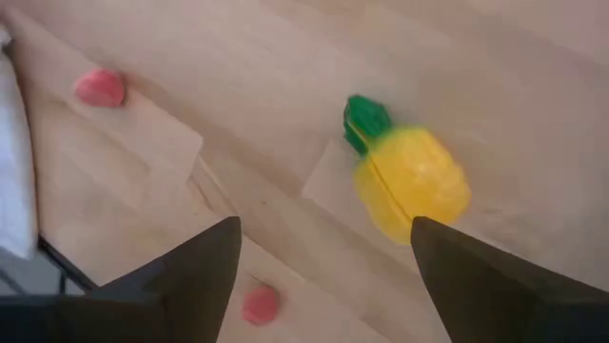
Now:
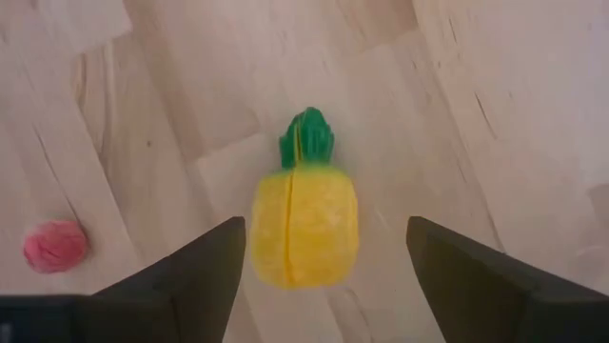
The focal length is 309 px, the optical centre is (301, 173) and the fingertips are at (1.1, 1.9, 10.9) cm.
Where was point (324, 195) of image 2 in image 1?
[403, 154]
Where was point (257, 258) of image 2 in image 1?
[389, 231]
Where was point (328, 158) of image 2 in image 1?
[388, 123]
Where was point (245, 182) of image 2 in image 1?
[345, 184]
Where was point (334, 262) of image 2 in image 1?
[450, 199]
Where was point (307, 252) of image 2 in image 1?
[423, 205]
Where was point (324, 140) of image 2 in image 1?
[375, 114]
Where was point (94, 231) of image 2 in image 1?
[276, 283]
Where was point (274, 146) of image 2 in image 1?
[344, 144]
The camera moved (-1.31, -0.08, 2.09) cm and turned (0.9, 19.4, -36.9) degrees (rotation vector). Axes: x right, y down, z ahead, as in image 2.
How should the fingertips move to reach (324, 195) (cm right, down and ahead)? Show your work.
Match in image 1: (403, 154)
Lens distortion: small
Corrected for the turn = (403, 154) rotated by (-0.9, -19.4, 36.9) degrees = (292, 189)
Parallax in x = 292 - 324 = -32 px
Pixels from centre = 292 - 301 = -9 px
Depth = (focal length · move right - pixels from centre · move ahead) / parallax = (309 · (-1.31) - (-9) · 2.09) / (-32) = (-404.79 - (-18.81)) / (-32) = -385.98 / (-32) = 12.1 cm
Right of the camera = (x - centre x) · depth / focal length = (324 - 301) · 12.1 / 309 = 0.9 cm
Down from the camera = (y - centre y) · depth / focal length = (195 - 173) · 12.1 / 309 = 0.9 cm
From the fingertips = (right, down, depth) - fingertips = (0.9, 0.9, 12.1) - (1.1, 1.9, 10.9) = (-0.2, -1.0, 1.2) cm
Between the fingers? maybe
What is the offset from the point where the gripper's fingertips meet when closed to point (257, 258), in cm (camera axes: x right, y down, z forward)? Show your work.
Match in image 1: (389, 231)
Lens distortion: small
Corrected for the turn = (389, 231) rotated by (-0.9, -19.4, 36.9) degrees = (236, 243)
Parallax in x = 236 - 257 = -21 px
Pixels from centre = 236 - 301 = -65 px
Depth = (focal length · move right - pixels from centre · move ahead) / parallax = (309 · (-1.31) - (-65) · 2.09) / (-21) = (-404.79 - (-135.85)) / (-21) = -268.94 / (-21) = 12.8 cm
Right of the camera = (x - centre x) · depth / focal length = (257 - 301) · 12.8 / 309 = -1.8 cm
Down from the camera = (y - centre y) · depth / focal length = (258 - 173) · 12.8 / 309 = 3.5 cm
From the fingertips = (right, down, depth) - fingertips = (-1.8, 3.5, 12.8) - (1.1, 1.9, 10.9) = (-2.9, 1.6, 1.9) cm
Between the fingers? no
